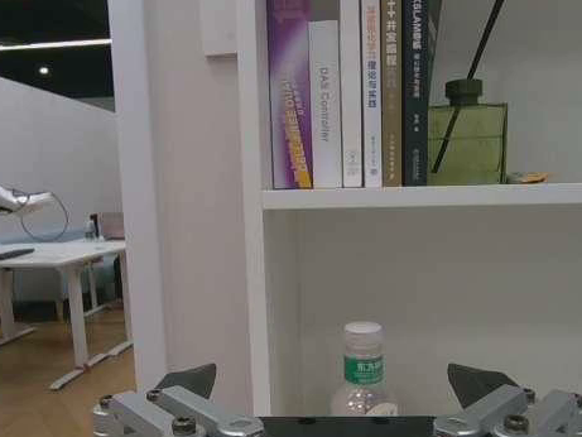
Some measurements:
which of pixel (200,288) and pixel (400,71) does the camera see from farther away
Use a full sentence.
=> Of pixel (200,288) and pixel (400,71), the camera is farther from pixel (200,288).
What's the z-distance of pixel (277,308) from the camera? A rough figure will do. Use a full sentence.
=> Pixel (277,308) sits 0.54 m from the camera.
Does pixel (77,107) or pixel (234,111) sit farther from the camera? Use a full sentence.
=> Between pixel (77,107) and pixel (234,111), the one lying at greater depth is pixel (77,107).
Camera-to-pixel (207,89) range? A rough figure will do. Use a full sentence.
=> In this image, the depth of pixel (207,89) is roughly 0.73 m.
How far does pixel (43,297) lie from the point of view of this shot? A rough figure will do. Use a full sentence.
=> Along the camera's viewing axis, pixel (43,297) is 4.23 m out.
